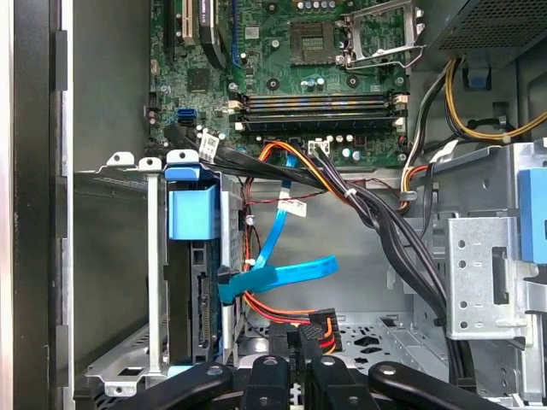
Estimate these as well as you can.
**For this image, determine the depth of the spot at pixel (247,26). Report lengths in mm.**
325mm.

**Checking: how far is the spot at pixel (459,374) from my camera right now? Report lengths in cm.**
18.3cm.

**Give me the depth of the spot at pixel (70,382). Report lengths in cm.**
17.0cm.

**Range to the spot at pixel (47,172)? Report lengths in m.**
0.167m.

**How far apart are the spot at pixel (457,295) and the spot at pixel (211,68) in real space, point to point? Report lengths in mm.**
281mm.

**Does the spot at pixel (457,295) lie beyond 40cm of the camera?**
No.

